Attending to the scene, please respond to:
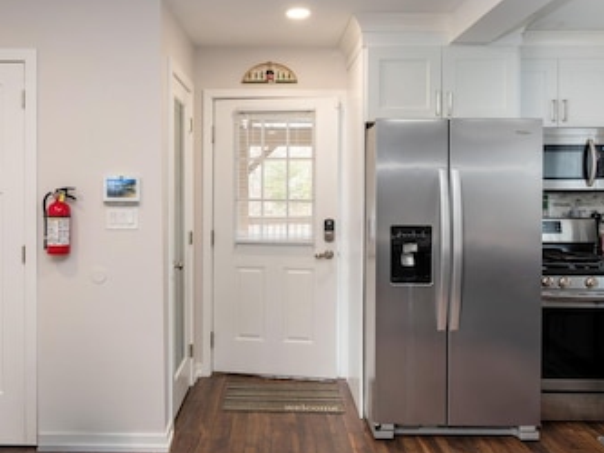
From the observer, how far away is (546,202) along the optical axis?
3.94 metres

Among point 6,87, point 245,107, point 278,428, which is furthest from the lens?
point 245,107

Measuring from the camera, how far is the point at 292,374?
4024mm

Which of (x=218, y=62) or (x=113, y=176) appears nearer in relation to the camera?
(x=113, y=176)

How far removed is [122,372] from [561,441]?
98.0 inches

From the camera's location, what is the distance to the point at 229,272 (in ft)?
13.1

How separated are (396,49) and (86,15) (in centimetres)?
180

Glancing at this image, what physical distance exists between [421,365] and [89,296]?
6.20 ft

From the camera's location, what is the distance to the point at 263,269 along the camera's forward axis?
3.98 m

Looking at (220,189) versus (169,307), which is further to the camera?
(220,189)

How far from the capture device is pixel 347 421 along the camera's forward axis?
11.1 ft

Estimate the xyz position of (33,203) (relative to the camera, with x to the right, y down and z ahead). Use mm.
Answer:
(-1457, -124, 2769)

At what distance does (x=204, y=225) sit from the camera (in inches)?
154

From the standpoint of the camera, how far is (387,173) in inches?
119

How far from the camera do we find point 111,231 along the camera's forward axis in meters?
2.82

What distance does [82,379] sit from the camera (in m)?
2.85

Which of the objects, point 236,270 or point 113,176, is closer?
point 113,176

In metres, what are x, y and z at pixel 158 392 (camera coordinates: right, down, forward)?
(-0.79, 0.89, 2.88)

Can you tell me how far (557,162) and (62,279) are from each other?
3172 millimetres

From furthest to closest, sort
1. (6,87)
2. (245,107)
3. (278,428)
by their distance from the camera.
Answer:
1. (245,107)
2. (278,428)
3. (6,87)

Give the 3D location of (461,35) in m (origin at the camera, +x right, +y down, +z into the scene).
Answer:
(0.90, -1.10, 3.07)

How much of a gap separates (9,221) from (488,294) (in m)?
2.68

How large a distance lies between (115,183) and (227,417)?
63.6 inches
